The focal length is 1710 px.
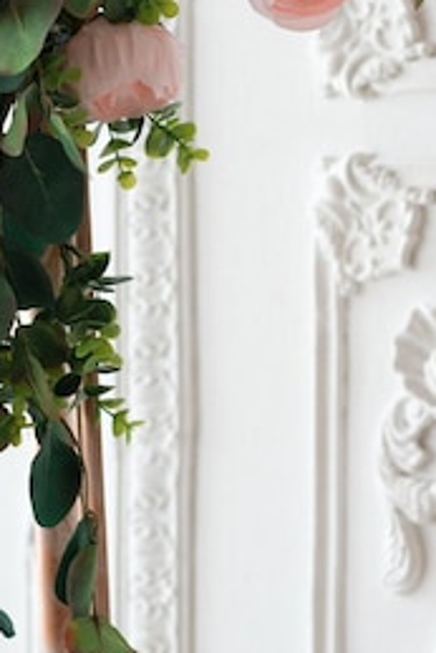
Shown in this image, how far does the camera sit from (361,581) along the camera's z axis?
48.5 inches

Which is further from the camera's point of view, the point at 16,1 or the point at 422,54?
the point at 422,54

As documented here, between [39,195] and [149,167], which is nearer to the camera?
[39,195]

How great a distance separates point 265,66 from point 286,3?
0.36 metres

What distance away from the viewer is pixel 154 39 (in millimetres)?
923

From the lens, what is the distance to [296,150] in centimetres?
124

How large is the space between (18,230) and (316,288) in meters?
0.35

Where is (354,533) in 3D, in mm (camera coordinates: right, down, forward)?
(96, 146, 1235)

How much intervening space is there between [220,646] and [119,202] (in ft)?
1.12

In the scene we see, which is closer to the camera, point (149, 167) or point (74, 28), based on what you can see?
point (74, 28)

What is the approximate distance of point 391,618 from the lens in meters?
1.22

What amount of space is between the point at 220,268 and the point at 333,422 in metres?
0.14

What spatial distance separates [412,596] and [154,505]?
21 cm

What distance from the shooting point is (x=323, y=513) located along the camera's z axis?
1240mm

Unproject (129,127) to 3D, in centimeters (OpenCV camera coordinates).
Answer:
(-5, -11, 96)

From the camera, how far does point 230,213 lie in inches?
49.9

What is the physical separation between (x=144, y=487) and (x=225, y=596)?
10cm

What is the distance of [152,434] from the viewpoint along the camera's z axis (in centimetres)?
130

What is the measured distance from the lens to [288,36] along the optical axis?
4.07 feet

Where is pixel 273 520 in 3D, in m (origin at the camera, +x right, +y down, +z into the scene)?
(0.04, 0.14, 1.27)

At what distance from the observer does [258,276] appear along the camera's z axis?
1.26 meters
